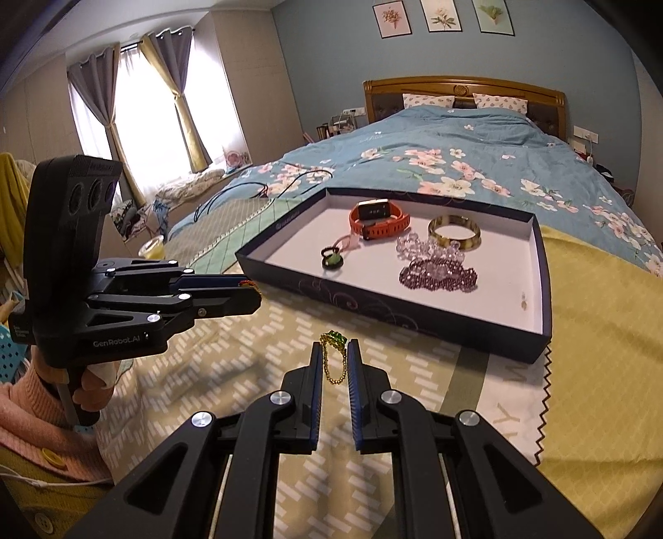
Question: i need the depth for the spot at pixel <194, 150>
Answer in centimeters. No need to be exact. Answer in a sentence.
Answer: From the look of it, the spot at pixel <194, 150> is 199 cm from the camera.

Question: How far into the scene is the spot at pixel <315, 213>, counting from the camera in centimeters? No need to be exact. Answer in a sentence.
Answer: In this image, the depth of the spot at pixel <315, 213> is roughly 36 cm.

Question: How far off is the spot at pixel <135, 385> from whoever took this picture in centimeters? No need to be exact. Answer in a sentence.
Answer: The spot at pixel <135, 385> is at a depth of 18 cm.

Question: Depth-wise, the spot at pixel <498, 340> or the spot at pixel <434, 115>: which comes first? Answer in a sentence.
Answer: Checking the spot at pixel <498, 340> against the spot at pixel <434, 115>, the one with less depth is the spot at pixel <498, 340>.

Question: What's the depth of the spot at pixel <383, 299> in this frame in centimeters? No need to be exact. Answer in a sentence.
Answer: The spot at pixel <383, 299> sits 18 cm from the camera.

